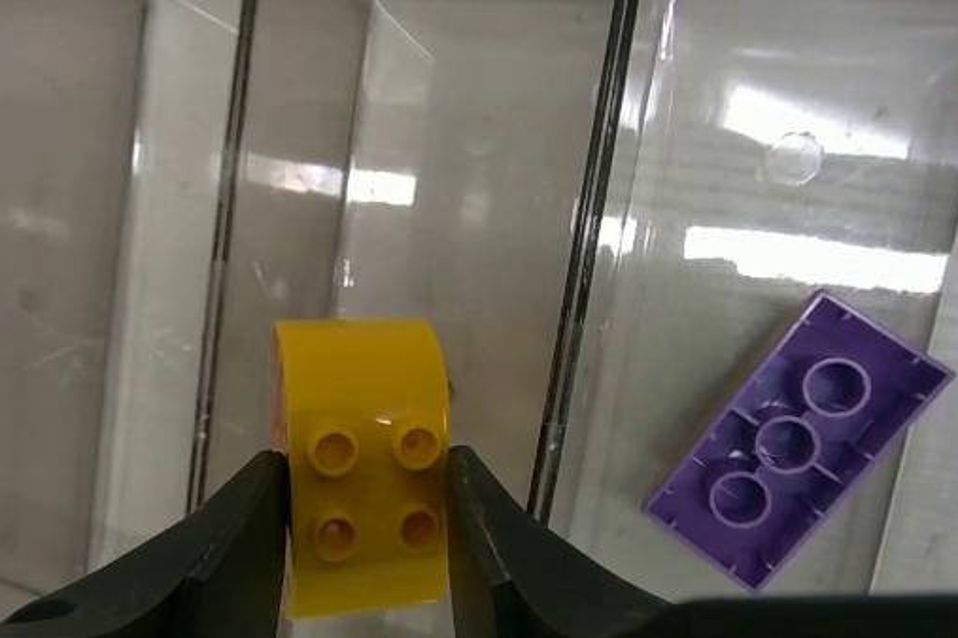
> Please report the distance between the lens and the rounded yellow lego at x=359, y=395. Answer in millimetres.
139 millimetres, roughly.
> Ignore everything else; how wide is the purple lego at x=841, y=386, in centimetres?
3 centimetres or so.
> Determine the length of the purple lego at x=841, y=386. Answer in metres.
around 0.06 metres
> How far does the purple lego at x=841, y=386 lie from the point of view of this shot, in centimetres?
Estimated at 16 centimetres.
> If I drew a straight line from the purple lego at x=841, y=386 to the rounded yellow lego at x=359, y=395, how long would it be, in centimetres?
Best guess: 11 centimetres.
